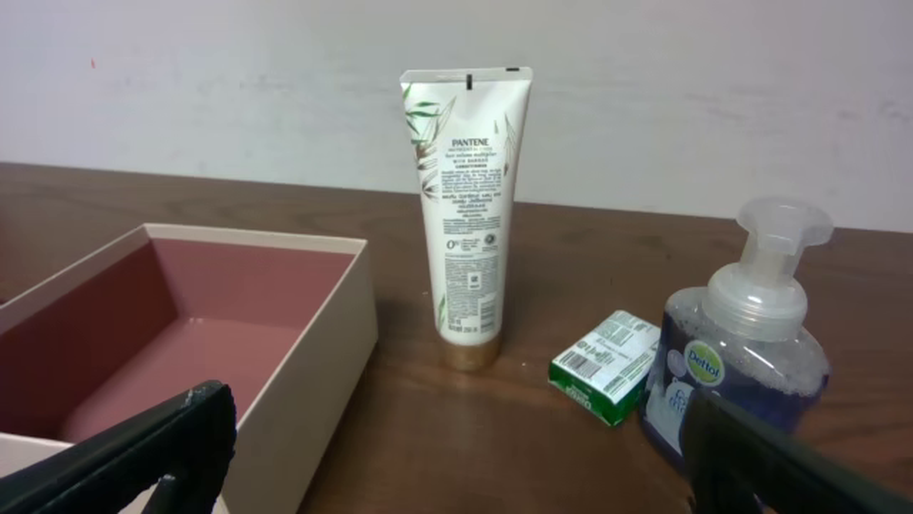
Operator: Need to know: does aligning with the bottle @ (739, 350) require a leftward move of the jaws? True or false?
Robot: False.
Operator: how should u move the fingers to reach the tube @ (464, 102) (side, height, depth)
Robot: Right 0.2 inches, up 1.6 inches, forward 8.2 inches.
Operator: Please report the distance between the lens and the bottle @ (739, 350).
Robot: 8.5 inches.
